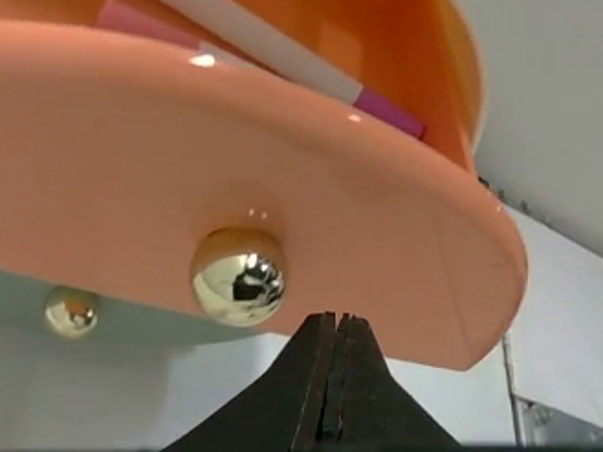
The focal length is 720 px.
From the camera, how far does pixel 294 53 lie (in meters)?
0.244

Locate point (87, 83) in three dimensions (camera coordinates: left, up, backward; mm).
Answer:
(37, 25, -129)

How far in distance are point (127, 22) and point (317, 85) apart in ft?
0.216

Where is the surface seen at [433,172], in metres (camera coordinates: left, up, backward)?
(-0.029, 0.012, -0.157)

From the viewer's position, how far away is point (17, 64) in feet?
0.413

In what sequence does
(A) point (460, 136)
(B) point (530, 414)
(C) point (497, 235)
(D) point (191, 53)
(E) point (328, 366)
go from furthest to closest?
(B) point (530, 414)
(A) point (460, 136)
(C) point (497, 235)
(D) point (191, 53)
(E) point (328, 366)

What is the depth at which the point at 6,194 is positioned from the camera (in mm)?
151

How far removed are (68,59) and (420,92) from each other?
178 millimetres

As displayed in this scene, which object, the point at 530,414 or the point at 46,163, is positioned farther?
the point at 530,414

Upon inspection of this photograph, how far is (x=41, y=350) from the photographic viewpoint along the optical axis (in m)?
0.351

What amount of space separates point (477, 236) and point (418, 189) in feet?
0.088

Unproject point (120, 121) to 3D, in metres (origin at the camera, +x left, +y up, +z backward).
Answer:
(0.033, 0.019, -0.136)

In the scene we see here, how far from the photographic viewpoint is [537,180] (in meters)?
0.642

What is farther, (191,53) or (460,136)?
(460,136)

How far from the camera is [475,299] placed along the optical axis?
19.9 centimetres

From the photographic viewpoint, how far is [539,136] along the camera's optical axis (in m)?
0.603

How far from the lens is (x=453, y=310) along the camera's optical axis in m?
0.203

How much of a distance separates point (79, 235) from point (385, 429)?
10.0 cm

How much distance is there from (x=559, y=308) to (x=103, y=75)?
548 mm

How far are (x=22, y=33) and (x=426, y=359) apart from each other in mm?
153

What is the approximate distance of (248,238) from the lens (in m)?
0.162

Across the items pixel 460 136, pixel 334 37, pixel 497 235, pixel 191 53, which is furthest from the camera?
pixel 334 37
